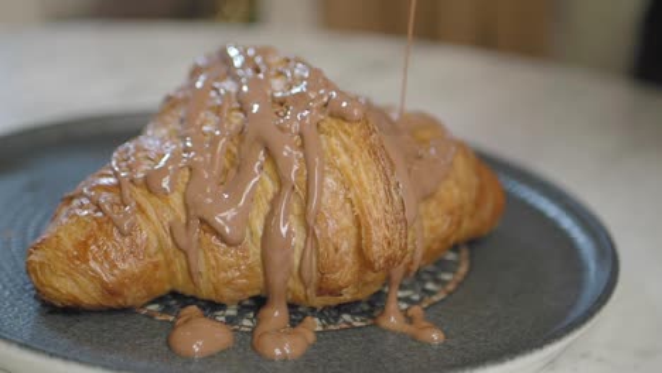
Measured point to point, the spot at (582,236) and the croissant at (265,194) are 5.6in apart.
From the lens, the spot at (139,287) is about 17.8in away.
The croissant at (265,194) has a depth from the camera of 18.0in.
